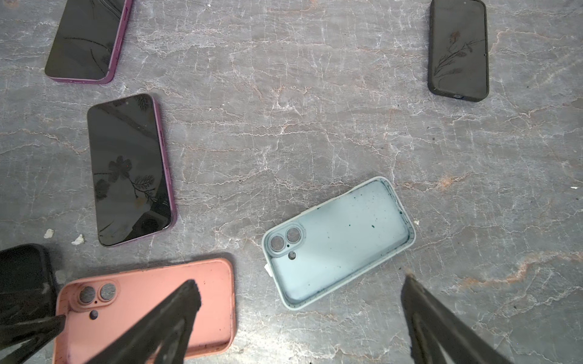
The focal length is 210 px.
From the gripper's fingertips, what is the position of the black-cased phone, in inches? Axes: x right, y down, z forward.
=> [8.3, -8.1, 7.1]
